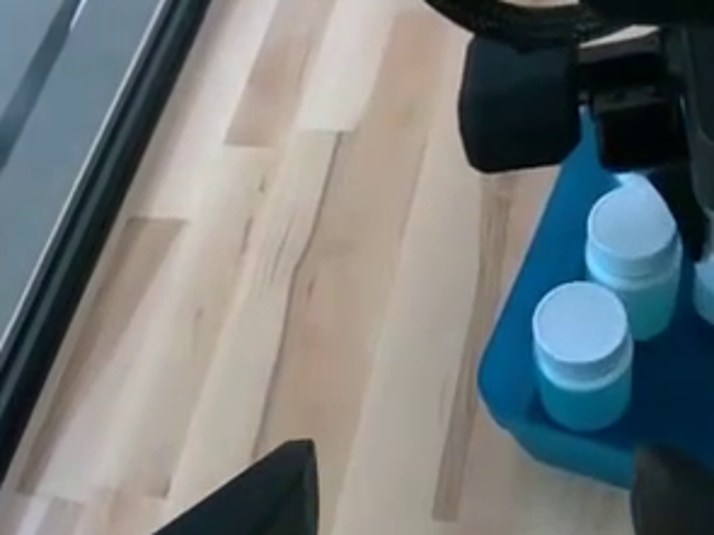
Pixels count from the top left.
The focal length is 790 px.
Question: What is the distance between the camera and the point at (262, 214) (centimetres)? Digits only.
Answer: 46.5

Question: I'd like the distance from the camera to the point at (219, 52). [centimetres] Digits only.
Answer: 55.2

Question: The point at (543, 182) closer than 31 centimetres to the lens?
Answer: no

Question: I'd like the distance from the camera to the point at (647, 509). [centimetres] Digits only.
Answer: 9.6

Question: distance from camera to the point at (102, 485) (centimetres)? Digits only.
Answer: 39.7

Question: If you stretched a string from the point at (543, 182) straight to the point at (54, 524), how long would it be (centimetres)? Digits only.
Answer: 30.8

